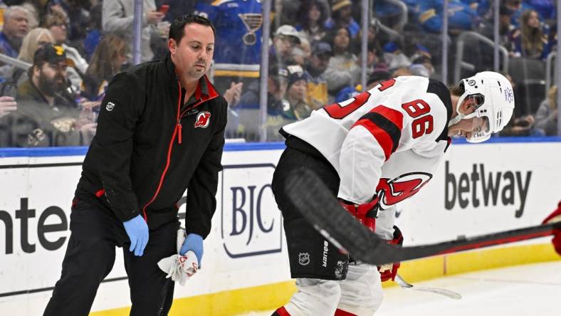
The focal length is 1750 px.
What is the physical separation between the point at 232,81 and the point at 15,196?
2.69 meters

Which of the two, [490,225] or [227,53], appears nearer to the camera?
[227,53]

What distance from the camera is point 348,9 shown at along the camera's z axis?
37.0 ft

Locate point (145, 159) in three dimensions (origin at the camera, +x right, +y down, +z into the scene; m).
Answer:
(-0.43, 0.00, 5.55)

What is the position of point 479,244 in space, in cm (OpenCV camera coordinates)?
(45, 20, 399)

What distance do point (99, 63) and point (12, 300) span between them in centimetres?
149

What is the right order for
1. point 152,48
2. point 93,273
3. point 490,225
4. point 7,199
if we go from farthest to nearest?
1. point 490,225
2. point 152,48
3. point 7,199
4. point 93,273

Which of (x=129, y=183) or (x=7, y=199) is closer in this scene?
(x=129, y=183)

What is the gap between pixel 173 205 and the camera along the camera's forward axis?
19.3 ft

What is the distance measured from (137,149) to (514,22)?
27.6 ft

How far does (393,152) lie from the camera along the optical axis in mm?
5762

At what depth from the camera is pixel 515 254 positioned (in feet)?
42.2

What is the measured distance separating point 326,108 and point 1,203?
5.71 feet

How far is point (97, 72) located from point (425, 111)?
120 inches

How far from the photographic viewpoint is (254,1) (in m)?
9.93

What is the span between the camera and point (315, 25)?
35.5 feet

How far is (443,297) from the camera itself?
408 inches

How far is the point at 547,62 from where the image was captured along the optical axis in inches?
544

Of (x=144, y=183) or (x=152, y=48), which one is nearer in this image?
(x=144, y=183)

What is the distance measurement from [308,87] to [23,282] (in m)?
3.80

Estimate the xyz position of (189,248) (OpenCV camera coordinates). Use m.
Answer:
(-0.30, 0.30, 5.85)

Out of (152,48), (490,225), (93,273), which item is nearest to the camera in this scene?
(93,273)

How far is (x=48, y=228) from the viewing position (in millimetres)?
7461
